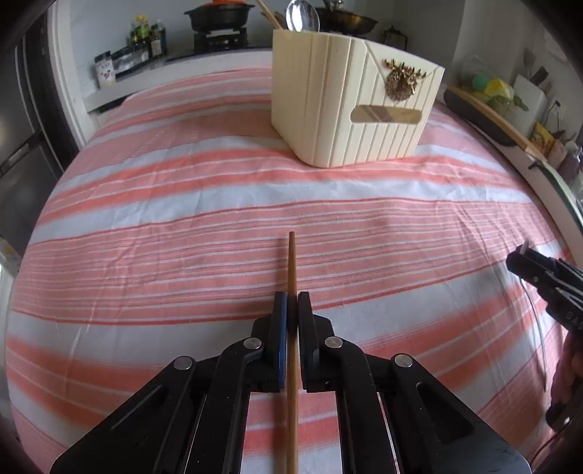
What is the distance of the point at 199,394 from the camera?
0.061 meters

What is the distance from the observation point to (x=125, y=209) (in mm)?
160

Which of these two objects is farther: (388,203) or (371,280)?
(388,203)

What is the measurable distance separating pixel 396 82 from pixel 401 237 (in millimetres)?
134

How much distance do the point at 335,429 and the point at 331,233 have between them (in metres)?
0.127

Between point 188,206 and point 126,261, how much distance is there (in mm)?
65

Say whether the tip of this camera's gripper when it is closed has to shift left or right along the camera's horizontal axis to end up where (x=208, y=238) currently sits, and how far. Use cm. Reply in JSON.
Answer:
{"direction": "left", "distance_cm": 5.6}

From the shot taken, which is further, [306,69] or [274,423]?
[306,69]

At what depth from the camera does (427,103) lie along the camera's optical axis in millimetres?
169

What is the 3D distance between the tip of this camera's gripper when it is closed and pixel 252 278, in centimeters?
2.6

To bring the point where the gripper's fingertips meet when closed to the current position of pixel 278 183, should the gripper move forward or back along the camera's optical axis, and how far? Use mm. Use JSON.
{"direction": "forward", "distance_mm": 54}

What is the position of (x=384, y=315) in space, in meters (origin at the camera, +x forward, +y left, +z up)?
(0.125, -0.058, -0.046)

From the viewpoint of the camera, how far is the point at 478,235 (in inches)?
6.72

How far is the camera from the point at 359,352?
7.2cm

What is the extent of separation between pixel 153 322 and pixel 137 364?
0.030 meters

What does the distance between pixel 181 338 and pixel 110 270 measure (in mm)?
81

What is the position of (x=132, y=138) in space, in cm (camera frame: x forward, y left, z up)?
(23.4, 22.0, 14.4)

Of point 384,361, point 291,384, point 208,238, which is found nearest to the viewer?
point 384,361

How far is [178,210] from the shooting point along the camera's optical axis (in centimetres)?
16.2

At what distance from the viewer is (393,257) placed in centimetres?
15.0

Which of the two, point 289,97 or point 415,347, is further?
point 289,97

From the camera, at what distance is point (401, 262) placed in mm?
147

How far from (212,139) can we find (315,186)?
0.131m

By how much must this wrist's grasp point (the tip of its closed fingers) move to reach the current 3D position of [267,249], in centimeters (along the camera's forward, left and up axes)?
(1.7, 1.5, 3.0)

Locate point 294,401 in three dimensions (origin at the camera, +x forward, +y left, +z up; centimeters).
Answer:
(9.2, -0.2, -8.0)

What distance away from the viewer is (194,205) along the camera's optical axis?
166mm

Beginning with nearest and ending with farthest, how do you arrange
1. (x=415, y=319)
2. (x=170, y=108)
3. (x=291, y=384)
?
(x=291, y=384) → (x=415, y=319) → (x=170, y=108)
